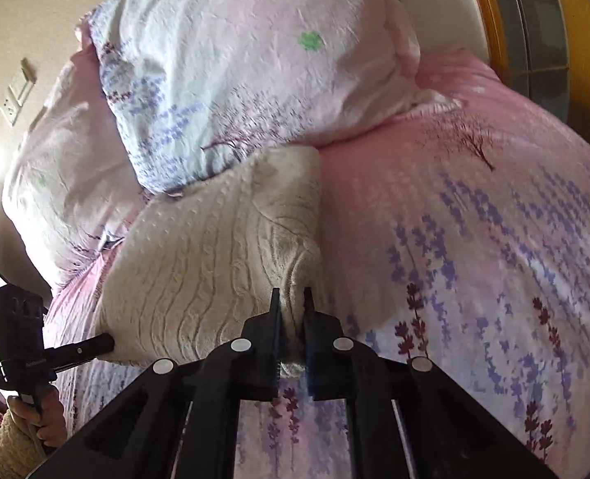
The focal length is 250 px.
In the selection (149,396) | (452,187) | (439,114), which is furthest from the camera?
(439,114)

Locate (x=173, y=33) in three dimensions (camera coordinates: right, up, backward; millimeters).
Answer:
(-140, 235, -194)

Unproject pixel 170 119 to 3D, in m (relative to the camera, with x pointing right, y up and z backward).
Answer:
(-0.151, 0.145, -0.256)

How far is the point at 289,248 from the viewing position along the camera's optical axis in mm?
126

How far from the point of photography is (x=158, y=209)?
265 millimetres

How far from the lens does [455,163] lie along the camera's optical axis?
0.191 metres

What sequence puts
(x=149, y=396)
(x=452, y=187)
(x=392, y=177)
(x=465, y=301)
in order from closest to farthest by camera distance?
(x=149, y=396) < (x=465, y=301) < (x=452, y=187) < (x=392, y=177)

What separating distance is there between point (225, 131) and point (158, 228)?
0.132 meters

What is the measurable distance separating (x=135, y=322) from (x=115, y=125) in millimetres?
309

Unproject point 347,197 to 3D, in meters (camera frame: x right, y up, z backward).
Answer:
(0.047, 0.038, -0.222)

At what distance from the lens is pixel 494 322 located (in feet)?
0.350

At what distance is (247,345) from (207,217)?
14.3 cm

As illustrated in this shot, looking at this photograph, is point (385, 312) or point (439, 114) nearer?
point (385, 312)

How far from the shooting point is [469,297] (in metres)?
0.124

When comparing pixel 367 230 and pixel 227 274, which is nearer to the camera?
pixel 227 274

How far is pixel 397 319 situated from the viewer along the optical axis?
0.139 metres

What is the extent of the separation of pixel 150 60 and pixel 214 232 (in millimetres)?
256

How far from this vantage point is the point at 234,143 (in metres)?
0.276

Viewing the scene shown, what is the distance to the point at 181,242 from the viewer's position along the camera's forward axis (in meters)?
0.191

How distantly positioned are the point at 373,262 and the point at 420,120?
0.199 metres

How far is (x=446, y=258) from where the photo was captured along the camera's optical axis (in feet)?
0.480

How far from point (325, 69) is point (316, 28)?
47 mm

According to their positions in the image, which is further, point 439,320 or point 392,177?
point 392,177
